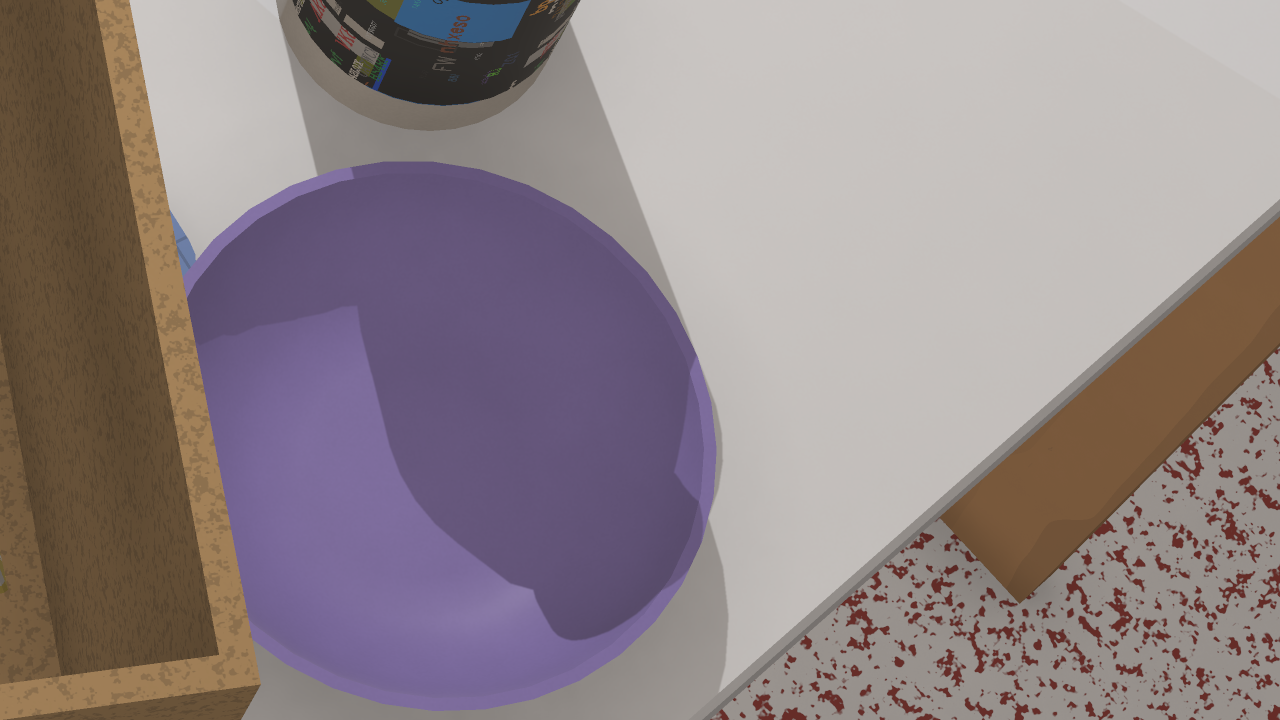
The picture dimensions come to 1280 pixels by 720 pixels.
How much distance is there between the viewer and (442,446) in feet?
3.655

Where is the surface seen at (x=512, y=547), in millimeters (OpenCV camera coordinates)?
(-29, 43, 1109)

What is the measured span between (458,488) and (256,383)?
52mm

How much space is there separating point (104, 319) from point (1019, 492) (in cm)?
105.2

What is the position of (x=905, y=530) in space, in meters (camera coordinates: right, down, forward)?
(0.063, 0.040, 1.139)

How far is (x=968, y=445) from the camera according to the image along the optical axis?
115.1cm

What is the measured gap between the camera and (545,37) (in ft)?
3.667

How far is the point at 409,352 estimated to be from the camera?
112.0 cm

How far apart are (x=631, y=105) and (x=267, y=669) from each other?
171 millimetres

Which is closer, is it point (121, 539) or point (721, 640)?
point (121, 539)

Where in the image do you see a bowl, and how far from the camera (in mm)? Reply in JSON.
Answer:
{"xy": [447, 434], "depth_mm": 1115}

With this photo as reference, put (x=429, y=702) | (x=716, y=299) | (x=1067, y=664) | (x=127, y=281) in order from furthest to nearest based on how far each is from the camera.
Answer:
(x=1067, y=664)
(x=716, y=299)
(x=429, y=702)
(x=127, y=281)

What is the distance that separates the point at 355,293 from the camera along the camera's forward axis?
1.119m

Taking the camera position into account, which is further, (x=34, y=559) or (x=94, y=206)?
(x=34, y=559)

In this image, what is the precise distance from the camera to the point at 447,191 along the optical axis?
43.84 inches

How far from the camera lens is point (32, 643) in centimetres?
107.5

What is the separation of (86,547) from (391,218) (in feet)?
0.426

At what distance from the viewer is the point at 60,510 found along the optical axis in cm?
105.1
